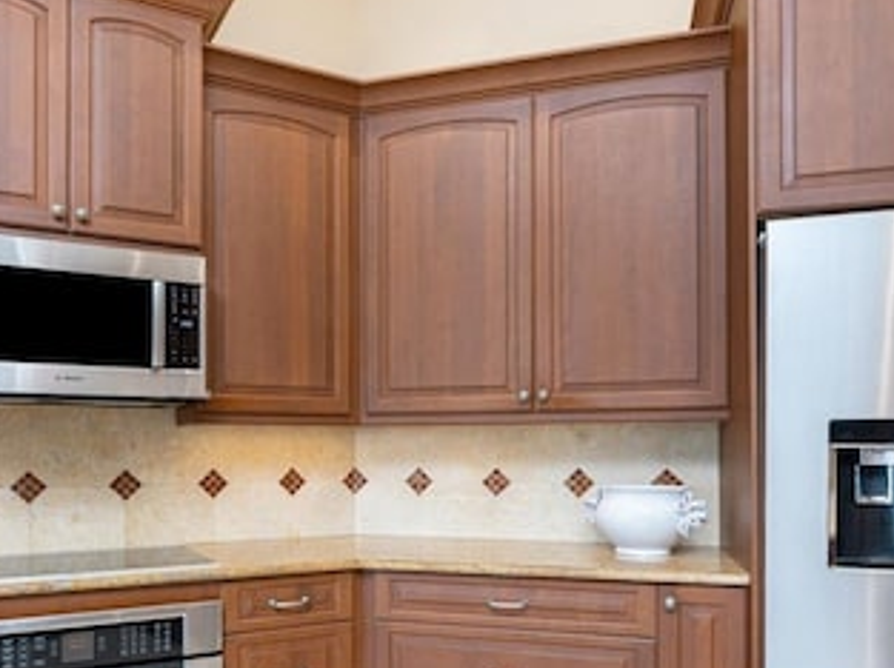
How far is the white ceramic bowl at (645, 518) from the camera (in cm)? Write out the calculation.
Endpoints: (587, 513), (707, 510)
Real size: about 36.1 cm
Apparent size = sqrt((707 - 587)^2 + (513 - 510)^2) = 120 px
Focal length: about 880 px
Distance from the camera = focal length * real size / apparent size = 880 * 36.1 / 120 = 264.7 cm
